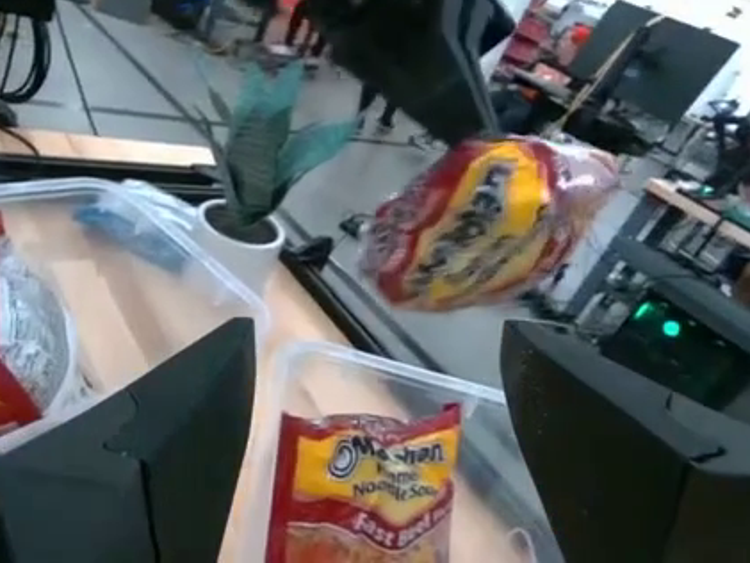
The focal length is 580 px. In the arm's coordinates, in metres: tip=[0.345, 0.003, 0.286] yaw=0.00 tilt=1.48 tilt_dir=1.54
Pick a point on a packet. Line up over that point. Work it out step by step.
Packet: pixel (364, 465)
Going straight down, the gripper lands: below the picture
Gap right in the picture ≈ 0.068 m
Gap up in the picture ≈ 0.145 m
Picture right, in the arm's axes = (cos(yaw), sin(yaw)) = (cos(0.00), sin(0.00)) = (1.000, 0.000)
Picture up, in the arm's axes = (-sin(yaw), cos(yaw)) = (0.000, 1.000)
Move = gap right × picture right + gap up × picture up = 0.068 × (1.000, 0.000) + 0.145 × (0.000, 1.000) = (0.068, 0.145) m
Target = tip + move = (0.345, 0.003) + (0.068, 0.145) = (0.413, 0.148) m
Distance to move = √(0.068² + 0.145²) = 0.160 m
Lined up before moving (within 0.02 m)? 0.160 ≥ 0.02, so no
